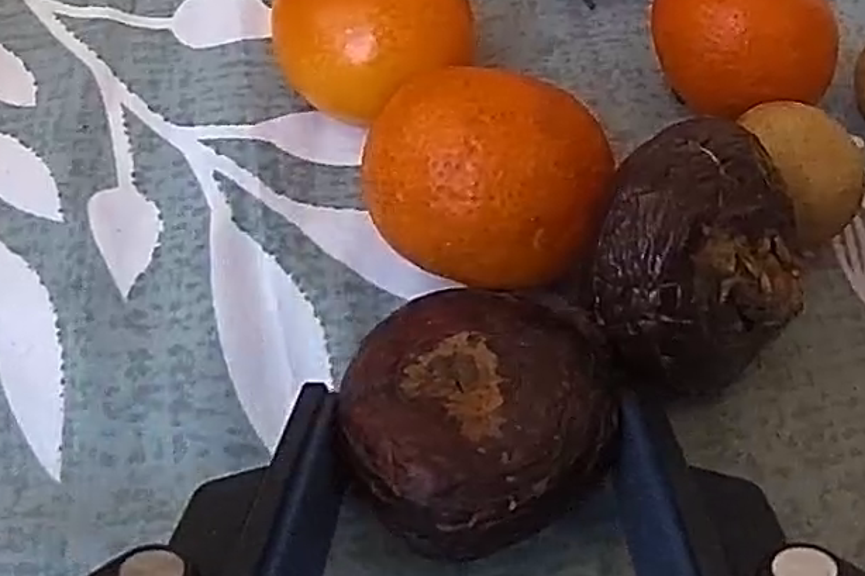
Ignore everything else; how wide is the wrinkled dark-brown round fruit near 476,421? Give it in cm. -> ~3.8 cm
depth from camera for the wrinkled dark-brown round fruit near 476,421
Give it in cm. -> ~10.9 cm
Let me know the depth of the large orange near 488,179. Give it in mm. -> ~124 mm
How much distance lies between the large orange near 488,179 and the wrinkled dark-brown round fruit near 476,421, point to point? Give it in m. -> ~0.035 m
